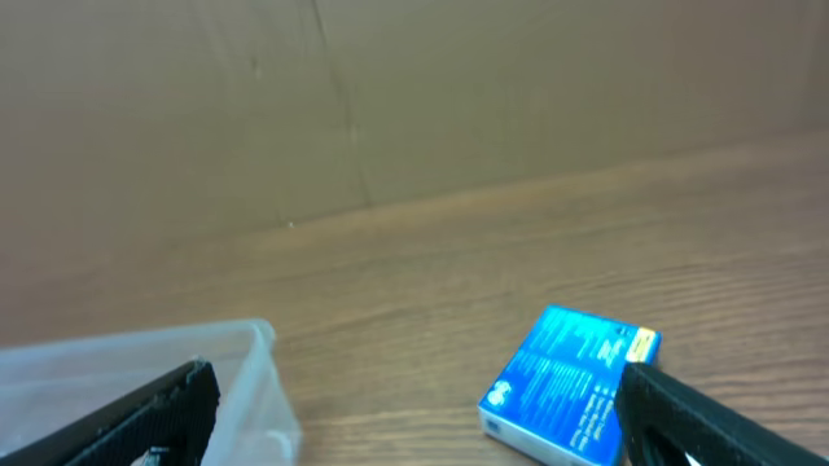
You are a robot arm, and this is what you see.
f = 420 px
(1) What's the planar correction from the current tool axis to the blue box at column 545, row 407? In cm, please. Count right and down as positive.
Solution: 8.3, 13.5
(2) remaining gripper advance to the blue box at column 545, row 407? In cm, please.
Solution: 11.9
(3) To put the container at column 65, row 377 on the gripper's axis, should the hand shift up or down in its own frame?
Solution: down
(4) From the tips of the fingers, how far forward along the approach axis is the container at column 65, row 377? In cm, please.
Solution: 17.7
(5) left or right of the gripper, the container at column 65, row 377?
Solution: left
